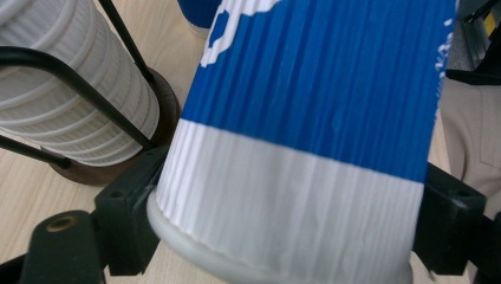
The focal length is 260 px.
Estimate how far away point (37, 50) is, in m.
0.090
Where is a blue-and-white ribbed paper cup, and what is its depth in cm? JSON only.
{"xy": [284, 204], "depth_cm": 5.4}
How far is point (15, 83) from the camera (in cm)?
9.8
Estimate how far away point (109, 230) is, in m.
0.064
